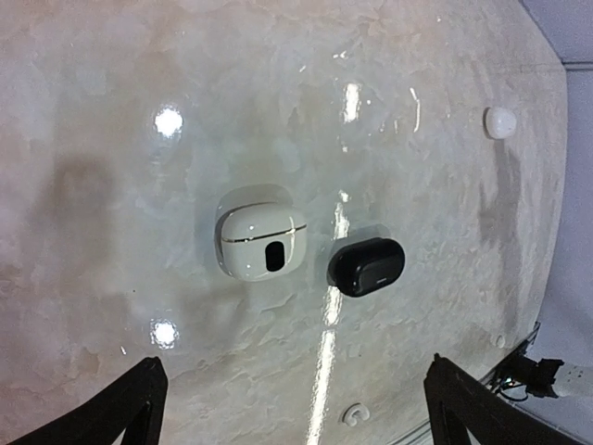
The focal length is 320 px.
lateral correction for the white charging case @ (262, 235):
Left.
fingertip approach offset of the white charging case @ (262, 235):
4 inches.
